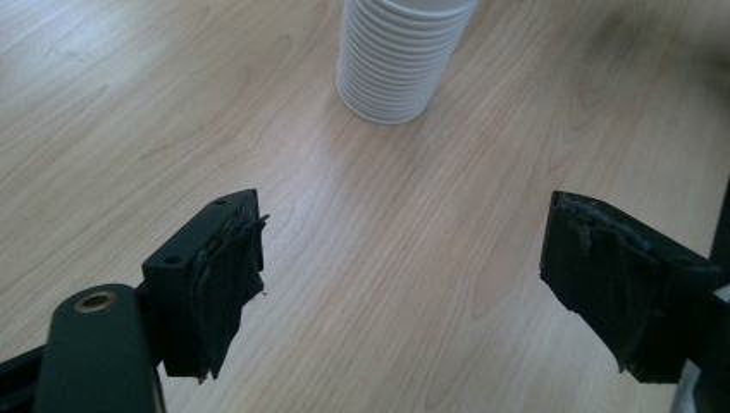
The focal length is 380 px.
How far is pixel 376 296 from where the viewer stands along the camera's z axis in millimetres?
221

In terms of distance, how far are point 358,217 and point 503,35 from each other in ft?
0.710

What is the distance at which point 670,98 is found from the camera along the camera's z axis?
1.066 ft

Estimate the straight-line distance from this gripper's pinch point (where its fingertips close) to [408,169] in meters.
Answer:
0.150

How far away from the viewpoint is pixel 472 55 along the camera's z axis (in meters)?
0.308

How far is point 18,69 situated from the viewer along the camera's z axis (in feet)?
0.800

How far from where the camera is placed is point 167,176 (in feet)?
0.758

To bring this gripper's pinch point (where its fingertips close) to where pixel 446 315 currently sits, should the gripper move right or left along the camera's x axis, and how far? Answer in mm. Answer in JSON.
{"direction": "right", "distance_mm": 39}

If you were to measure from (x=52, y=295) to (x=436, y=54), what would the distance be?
24.7 centimetres

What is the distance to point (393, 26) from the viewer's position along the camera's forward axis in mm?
193

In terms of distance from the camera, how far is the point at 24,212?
0.691 feet

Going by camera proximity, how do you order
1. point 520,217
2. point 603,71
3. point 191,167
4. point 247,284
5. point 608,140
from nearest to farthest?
point 247,284 < point 191,167 < point 520,217 < point 608,140 < point 603,71

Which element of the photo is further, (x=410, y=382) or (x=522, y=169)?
(x=522, y=169)

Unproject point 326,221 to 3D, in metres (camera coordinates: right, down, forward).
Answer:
(-0.024, 0.009, 0.235)

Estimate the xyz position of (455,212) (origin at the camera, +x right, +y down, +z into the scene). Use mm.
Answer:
(60, 4, 251)

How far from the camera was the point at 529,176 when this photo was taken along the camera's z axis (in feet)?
0.889

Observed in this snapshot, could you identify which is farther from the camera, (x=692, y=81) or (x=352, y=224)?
(x=692, y=81)

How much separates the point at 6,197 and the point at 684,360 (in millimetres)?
302

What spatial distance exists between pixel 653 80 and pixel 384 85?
0.266 metres

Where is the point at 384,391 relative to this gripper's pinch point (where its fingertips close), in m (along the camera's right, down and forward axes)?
(0.001, 0.099, 0.091)

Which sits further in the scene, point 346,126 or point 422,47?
point 346,126

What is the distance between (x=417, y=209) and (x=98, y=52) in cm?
24.5

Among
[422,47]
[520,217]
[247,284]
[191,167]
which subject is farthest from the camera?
[520,217]

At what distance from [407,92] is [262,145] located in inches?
3.98

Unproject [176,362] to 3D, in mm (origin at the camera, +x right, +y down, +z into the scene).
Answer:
(-35, 29, 70)

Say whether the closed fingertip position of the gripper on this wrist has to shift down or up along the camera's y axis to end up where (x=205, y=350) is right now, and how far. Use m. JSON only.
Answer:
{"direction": "down", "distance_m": 0.025}

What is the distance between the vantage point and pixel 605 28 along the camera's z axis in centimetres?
34.7
